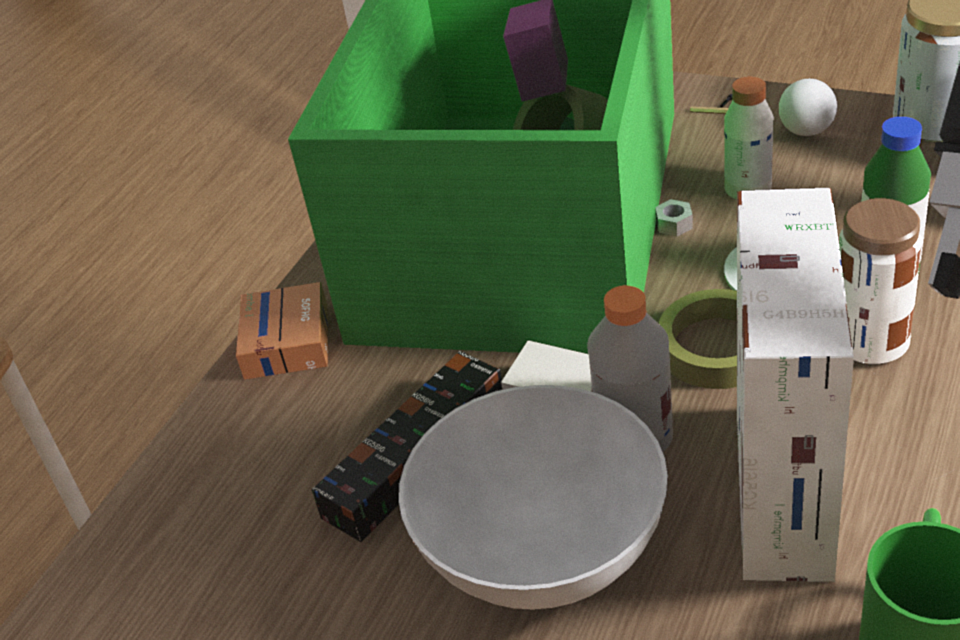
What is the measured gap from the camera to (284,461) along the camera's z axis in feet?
3.43

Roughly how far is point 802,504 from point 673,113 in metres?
0.61

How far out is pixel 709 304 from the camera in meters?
1.10

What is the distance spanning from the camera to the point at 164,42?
338.9 centimetres

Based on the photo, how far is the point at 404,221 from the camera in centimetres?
103.3

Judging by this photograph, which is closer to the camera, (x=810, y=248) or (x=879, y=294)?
(x=810, y=248)

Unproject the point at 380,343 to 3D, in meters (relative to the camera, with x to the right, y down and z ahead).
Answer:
(-0.089, 0.021, 1.134)

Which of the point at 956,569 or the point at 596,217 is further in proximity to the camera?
the point at 596,217

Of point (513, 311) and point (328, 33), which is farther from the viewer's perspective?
point (328, 33)

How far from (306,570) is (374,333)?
9.78 inches

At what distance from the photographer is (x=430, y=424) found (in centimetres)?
100.4

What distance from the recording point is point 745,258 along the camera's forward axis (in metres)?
0.83

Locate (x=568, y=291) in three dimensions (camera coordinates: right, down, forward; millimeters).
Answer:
(73, -23, 1048)

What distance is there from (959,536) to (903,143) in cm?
36.3

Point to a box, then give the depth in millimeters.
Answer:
(282, 331), 1123 millimeters

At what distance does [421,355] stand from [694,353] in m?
0.24

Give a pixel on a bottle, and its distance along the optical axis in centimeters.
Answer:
(633,361), 92.9 centimeters

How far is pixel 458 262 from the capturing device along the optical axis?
105.1cm

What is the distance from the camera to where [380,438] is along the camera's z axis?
99.9 centimetres
